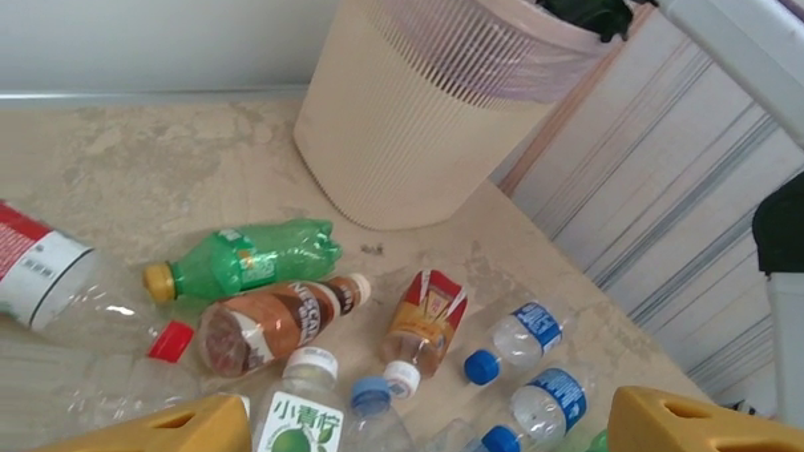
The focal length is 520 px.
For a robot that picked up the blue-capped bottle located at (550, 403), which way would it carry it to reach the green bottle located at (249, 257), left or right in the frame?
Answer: left
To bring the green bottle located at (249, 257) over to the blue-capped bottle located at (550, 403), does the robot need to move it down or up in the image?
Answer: down
